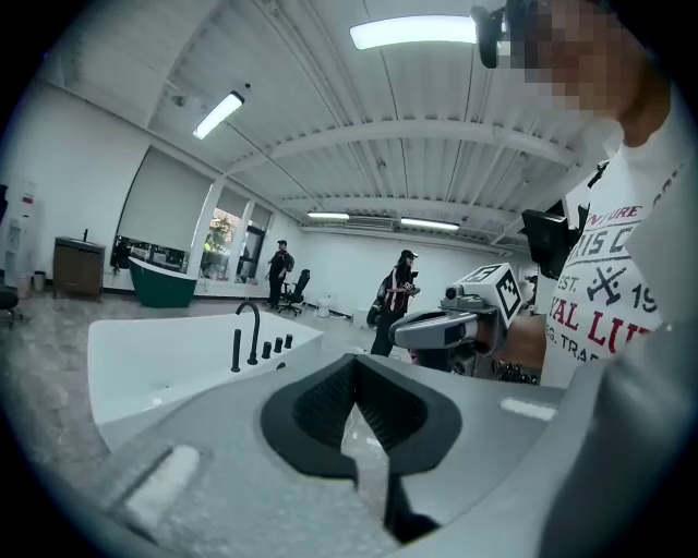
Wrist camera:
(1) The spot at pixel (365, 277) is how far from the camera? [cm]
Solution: About 464.7cm.
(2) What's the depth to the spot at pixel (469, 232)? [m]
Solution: Depth: 3.536m.
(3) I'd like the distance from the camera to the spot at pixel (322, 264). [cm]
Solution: Somewhere near 510.7cm.
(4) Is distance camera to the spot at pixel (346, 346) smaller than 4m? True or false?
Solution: True.
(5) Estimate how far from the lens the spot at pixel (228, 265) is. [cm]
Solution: Depth: 349.8cm.
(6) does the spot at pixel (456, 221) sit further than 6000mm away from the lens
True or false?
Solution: False.
